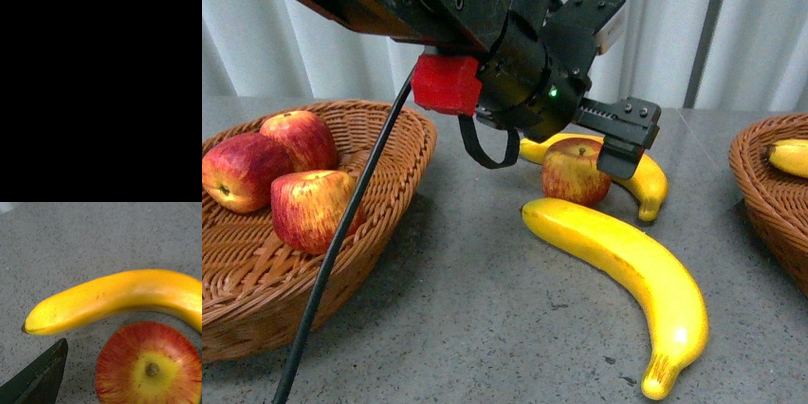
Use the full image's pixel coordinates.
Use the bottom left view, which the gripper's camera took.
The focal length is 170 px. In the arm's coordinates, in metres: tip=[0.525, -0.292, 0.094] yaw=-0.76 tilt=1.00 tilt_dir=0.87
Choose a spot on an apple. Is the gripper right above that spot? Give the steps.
Apple: at (149, 370)
Going straight down, the gripper lands at: (134, 340)
Gap right in the picture ≈ 0.008 m
Gap up in the picture ≈ -0.017 m
Picture right, in the arm's axes = (cos(yaw), sin(yaw)) = (cos(-0.76), sin(-0.76)) = (0.725, -0.689)
Picture up, in the arm's axes = (-sin(yaw), cos(yaw)) = (0.689, 0.725)
Move = gap right * picture right + gap up * picture up = 0.008 * (0.725, -0.689) + (-0.017) * (0.689, 0.725) = (-0.006, -0.018) m
Goal = tip + move = (0.525, -0.292) + (-0.006, -0.018) = (0.519, -0.310) m
Length of the move = sqrt((-0.006)^2 + (-0.018)^2) = 0.019 m
Lined up (within 0.02 m)? 0.019 < 0.02, so yes
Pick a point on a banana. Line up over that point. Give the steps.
Banana: at (132, 296)
Going straight down, the gripper lands at: (134, 340)
Gap right in the picture ≈ 0.000 m
Gap up in the picture ≈ 0.042 m
Picture right, in the arm's axes = (cos(yaw), sin(yaw)) = (cos(-0.76), sin(-0.76)) = (0.725, -0.689)
Picture up, in the arm's axes = (-sin(yaw), cos(yaw)) = (0.689, 0.725)
Move = gap right * picture right + gap up * picture up = 0.000 * (0.725, -0.689) + 0.042 * (0.689, 0.725) = (0.029, 0.030) m
Goal = tip + move = (0.525, -0.292) + (0.029, 0.030) = (0.554, -0.262) m
Length of the move = sqrt(0.029^2 + 0.030^2) = 0.042 m
Lined up already (within 0.02 m)? 0.042 >= 0.02, so no
